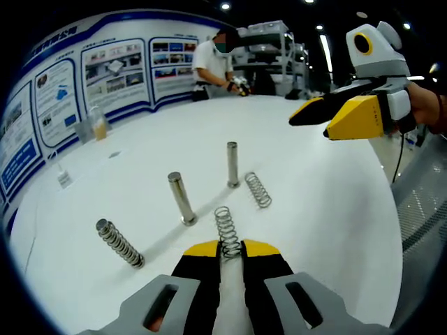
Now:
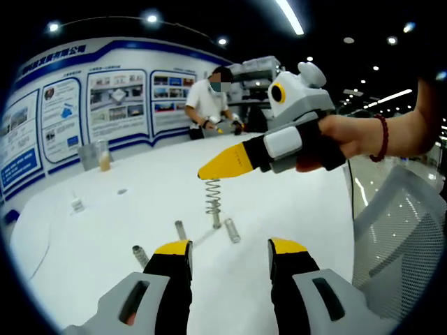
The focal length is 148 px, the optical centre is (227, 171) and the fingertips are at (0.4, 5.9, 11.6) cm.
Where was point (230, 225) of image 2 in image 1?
[253, 182]
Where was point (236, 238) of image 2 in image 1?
[264, 200]
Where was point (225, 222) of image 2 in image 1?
[246, 179]
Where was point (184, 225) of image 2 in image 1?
[182, 179]
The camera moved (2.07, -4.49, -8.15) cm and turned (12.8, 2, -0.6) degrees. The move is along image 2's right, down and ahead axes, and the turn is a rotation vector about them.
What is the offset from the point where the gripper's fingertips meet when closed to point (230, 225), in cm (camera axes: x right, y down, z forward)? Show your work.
In image 1: (253, 182)
Lens distortion: small
With the camera's turn undone = (253, 182) rotated by (-12.8, -2, 0.6) degrees = (248, 216)
Shift in x = 248 - 230 = 18 px
Pixels from centre = 248 - 227 = 21 px
Depth = (focal length * move right - pixels from centre * move ahead) / shift = (148 * 2.07 - 21 * (-8.15)) / 18 = (306.36 - (-171.15)) / 18 = 477.51 / 18 = 26.5 cm
Right of the camera ≈ 0.6 cm
Down from the camera ≈ 10.1 cm
From the fingertips = (right, down, depth) - fingertips = (0.6, 10.1, 26.5) - (0.4, 5.9, 11.6) = (0.2, 4.2, 14.9) cm
If I closed now, would that point be between the fingertips? no
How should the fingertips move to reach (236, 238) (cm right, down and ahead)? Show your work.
In image 1: (264, 200)
Lens distortion: small
With the camera's turn undone = (264, 200) rotated by (-12.8, -2, 0.6) degrees = (261, 237)
Shift in x = 261 - 236 = 25 px
Pixels from centre = 261 - 227 = 34 px
Depth = (focal length * move right - pixels from centre * move ahead) / shift = (148 * 2.07 - 34 * (-8.15)) / 25 = (306.36 - (-277.1)) / 25 = 583.46 / 25 = 23.3 cm
Right of the camera ≈ 1.5 cm
Down from the camera ≈ 11.3 cm
From the fingertips = (right, down, depth) - fingertips = (1.5, 11.3, 23.3) - (0.4, 5.9, 11.6) = (1.1, 5.4, 11.7) cm
If I closed now, would that point be between the fingertips? no
